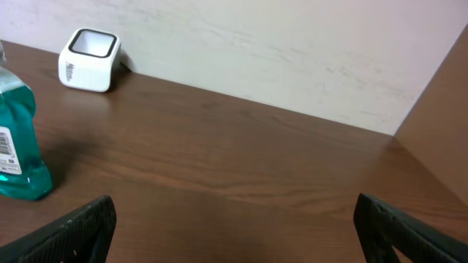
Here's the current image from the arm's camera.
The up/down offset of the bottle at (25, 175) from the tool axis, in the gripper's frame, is 6 cm down.
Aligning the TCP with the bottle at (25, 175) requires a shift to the left.
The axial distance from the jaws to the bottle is 11 cm.
